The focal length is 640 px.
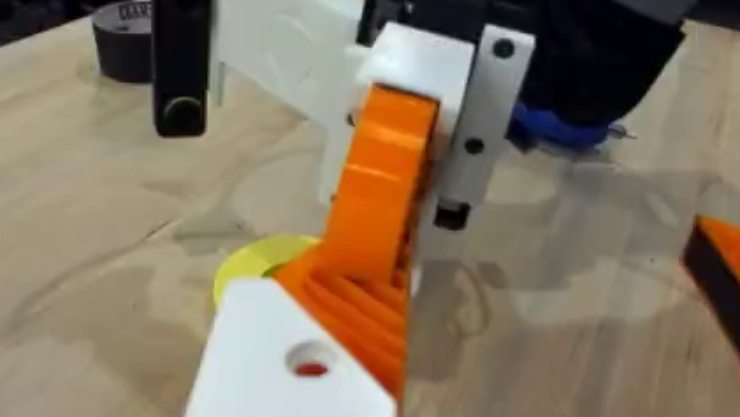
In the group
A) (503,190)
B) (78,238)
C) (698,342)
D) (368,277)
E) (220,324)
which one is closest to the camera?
(220,324)

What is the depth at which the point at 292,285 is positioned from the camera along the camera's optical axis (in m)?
0.180

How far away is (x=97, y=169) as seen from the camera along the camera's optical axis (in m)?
0.477

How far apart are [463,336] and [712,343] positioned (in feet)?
0.506

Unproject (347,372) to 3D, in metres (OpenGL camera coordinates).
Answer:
(-0.005, -0.033, -0.132)

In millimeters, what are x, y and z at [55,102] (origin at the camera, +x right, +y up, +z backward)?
(-265, 89, -549)

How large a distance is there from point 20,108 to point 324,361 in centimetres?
50.5

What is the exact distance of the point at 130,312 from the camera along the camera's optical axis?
0.369 m

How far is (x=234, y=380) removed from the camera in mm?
125

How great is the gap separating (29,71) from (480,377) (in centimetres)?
49.2

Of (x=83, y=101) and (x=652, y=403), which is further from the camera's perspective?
(x=83, y=101)

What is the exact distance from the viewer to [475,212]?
1.552 feet

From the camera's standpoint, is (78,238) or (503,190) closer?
(78,238)

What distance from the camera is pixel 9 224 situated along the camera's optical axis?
0.422 metres

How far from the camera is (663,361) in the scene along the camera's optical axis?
0.368 metres

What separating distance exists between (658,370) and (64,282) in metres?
0.350

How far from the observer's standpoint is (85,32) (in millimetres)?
667
